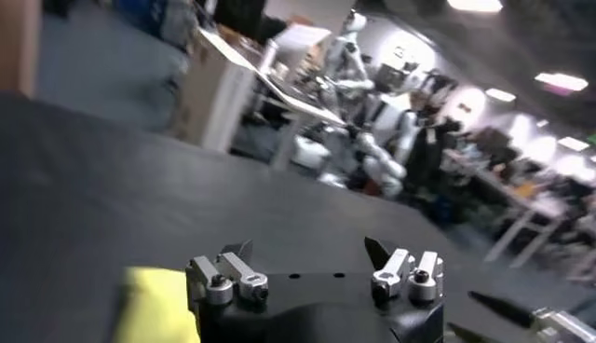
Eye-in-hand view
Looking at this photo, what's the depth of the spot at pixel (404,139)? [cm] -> 198 centimeters
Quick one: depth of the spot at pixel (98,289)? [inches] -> 10 inches
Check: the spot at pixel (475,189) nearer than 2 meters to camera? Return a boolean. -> false
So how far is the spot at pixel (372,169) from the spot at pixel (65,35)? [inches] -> 143 inches
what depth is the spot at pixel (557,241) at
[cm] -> 381 centimeters
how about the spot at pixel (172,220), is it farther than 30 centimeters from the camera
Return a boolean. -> true
